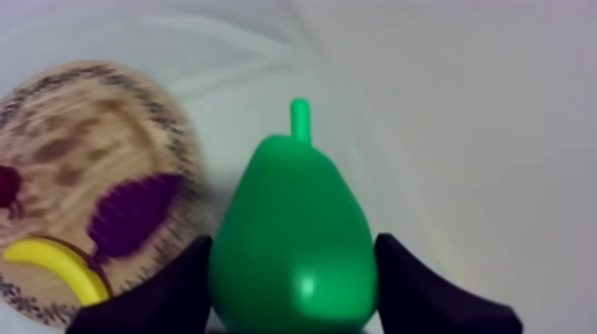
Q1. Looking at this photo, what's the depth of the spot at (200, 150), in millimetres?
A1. 366 millimetres.

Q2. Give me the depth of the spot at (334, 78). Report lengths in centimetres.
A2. Roughly 44.9 centimetres.

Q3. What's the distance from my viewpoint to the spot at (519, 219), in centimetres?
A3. Maybe 35.0 centimetres.

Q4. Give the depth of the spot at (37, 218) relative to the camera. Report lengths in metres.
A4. 0.288 metres.

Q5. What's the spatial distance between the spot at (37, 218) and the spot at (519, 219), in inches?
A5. Roughly 21.5 inches.

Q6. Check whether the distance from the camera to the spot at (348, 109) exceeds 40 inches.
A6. No.

